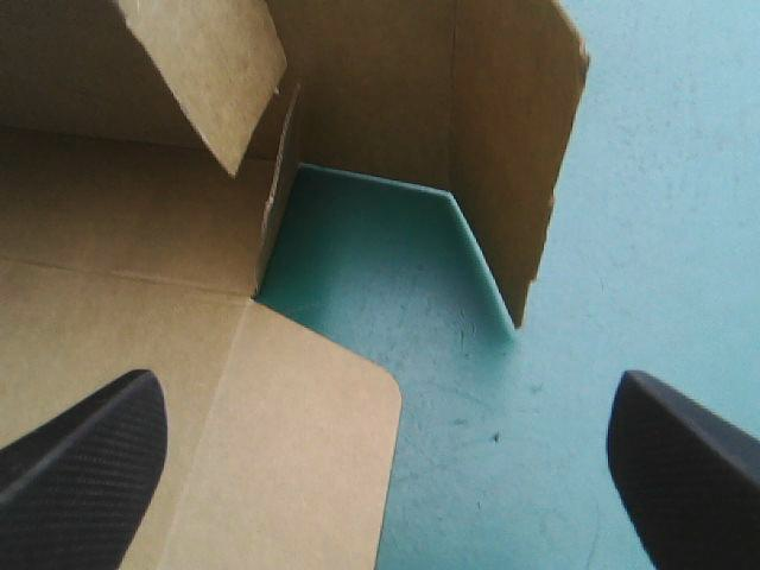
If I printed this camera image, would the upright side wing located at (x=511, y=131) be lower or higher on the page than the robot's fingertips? higher
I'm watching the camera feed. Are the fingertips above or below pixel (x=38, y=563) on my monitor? above
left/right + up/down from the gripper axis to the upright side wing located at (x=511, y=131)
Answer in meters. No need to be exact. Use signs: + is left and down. -0.05, -0.04
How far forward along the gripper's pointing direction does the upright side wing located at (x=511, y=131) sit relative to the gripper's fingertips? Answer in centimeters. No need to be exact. 12
